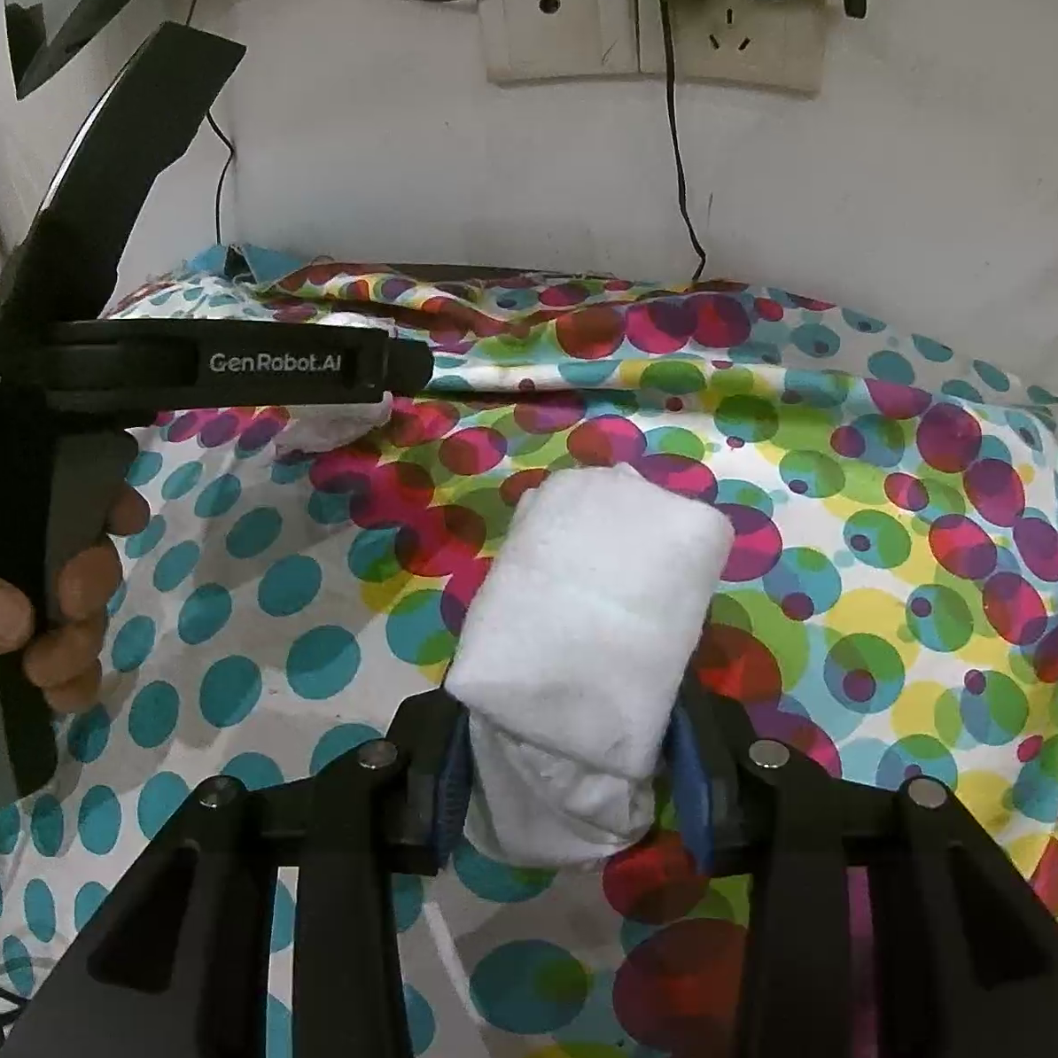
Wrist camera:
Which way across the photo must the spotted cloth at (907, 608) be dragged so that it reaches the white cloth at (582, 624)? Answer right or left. left
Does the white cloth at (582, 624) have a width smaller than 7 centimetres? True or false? true
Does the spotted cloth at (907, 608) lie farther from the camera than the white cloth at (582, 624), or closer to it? farther
